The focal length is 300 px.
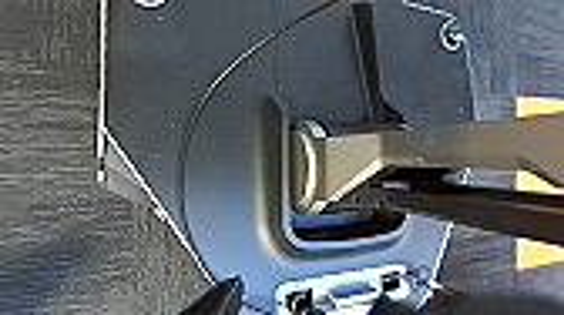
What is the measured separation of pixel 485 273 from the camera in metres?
0.99

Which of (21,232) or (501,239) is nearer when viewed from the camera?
(21,232)

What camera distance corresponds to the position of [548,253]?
1082 mm

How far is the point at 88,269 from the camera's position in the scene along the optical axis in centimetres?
63.3

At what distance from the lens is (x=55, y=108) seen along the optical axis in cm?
59.8

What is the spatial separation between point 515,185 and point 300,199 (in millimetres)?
1076

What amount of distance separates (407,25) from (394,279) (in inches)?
18.02

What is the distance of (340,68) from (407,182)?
28.9cm

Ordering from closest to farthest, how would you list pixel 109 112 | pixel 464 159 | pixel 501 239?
pixel 464 159 < pixel 109 112 < pixel 501 239

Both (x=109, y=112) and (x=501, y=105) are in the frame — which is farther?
(x=501, y=105)

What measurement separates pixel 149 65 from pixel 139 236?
1.394 ft

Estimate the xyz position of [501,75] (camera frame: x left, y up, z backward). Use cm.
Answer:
(-77.0, 31.2, -102.8)

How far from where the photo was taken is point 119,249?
2.138 ft

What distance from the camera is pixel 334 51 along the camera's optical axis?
1.751 ft

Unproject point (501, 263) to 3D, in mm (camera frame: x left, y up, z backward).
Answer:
(-765, -333, -1021)

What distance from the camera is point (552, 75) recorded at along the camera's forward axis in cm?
111.5

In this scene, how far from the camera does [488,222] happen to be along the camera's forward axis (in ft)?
0.67

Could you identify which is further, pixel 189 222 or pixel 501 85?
pixel 501 85

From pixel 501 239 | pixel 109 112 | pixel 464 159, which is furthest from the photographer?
pixel 501 239

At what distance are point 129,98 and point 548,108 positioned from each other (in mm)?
1403

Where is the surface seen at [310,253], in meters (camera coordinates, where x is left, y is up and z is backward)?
(-0.047, -0.126, -0.434)

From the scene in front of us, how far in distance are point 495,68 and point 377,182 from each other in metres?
1.02

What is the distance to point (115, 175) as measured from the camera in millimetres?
397
